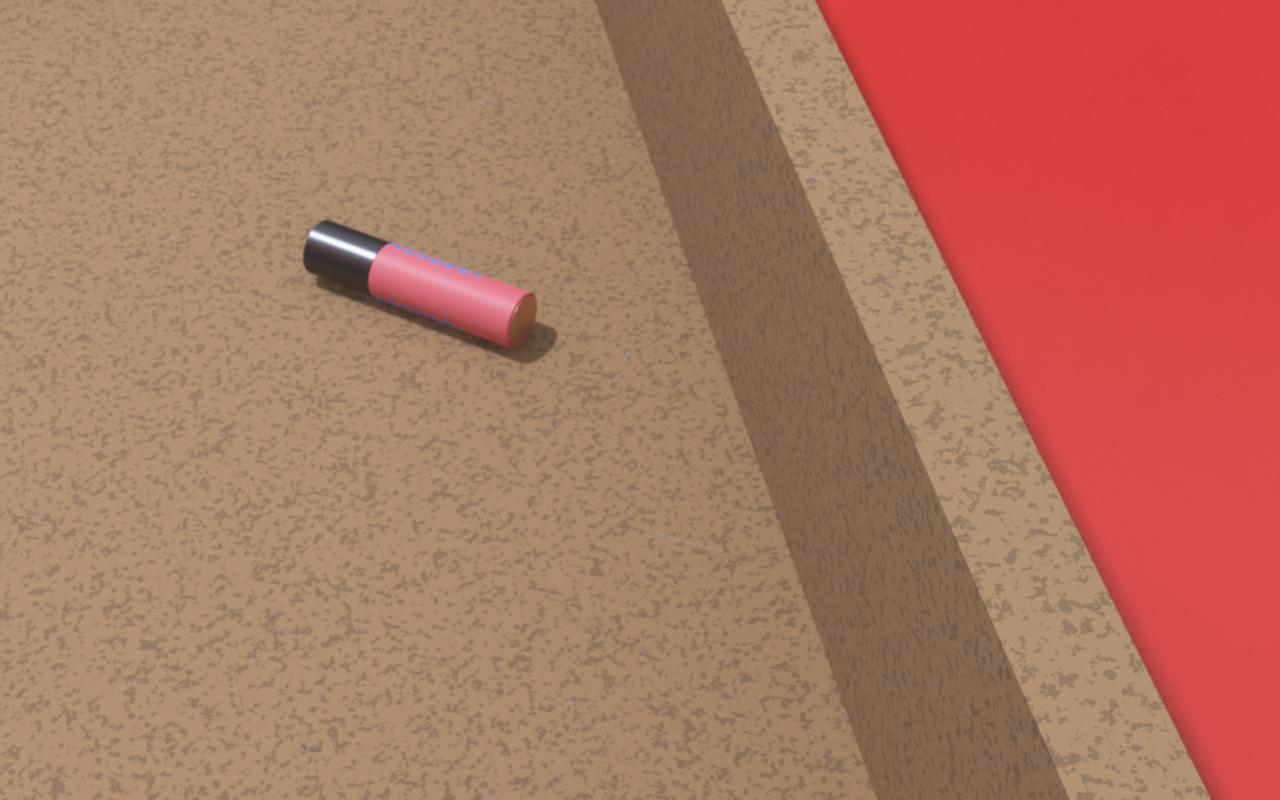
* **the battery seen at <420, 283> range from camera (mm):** 335
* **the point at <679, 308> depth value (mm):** 343
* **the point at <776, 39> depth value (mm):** 278
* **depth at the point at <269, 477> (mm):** 316
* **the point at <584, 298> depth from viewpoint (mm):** 346
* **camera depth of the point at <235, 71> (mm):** 396
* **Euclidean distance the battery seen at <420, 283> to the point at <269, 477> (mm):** 45
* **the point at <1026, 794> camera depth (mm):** 202
